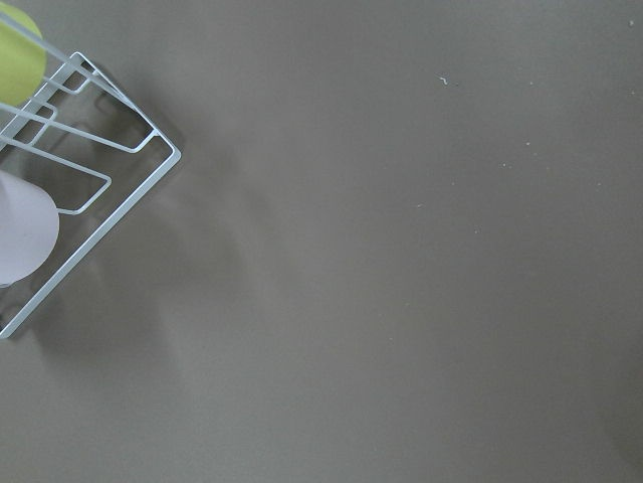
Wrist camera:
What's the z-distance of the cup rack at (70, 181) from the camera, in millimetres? It's roughly 409 mm from the lens.
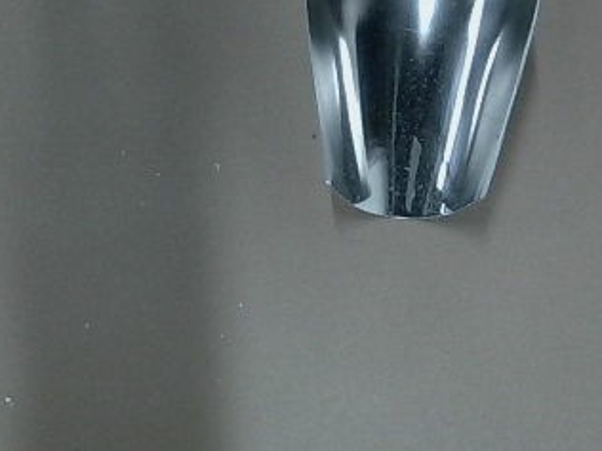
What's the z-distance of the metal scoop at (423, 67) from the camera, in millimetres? It's roughly 364 mm from the lens.
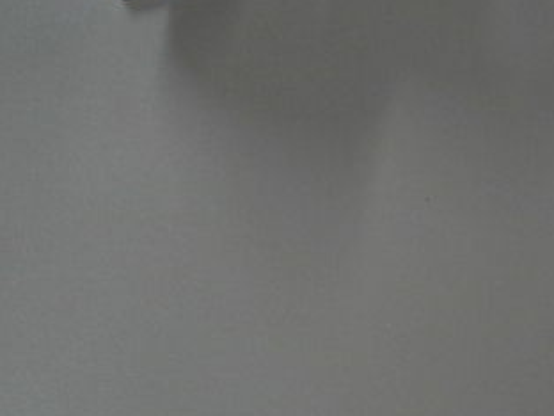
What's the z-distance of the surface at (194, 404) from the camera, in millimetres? It's roughly 390 mm from the lens.
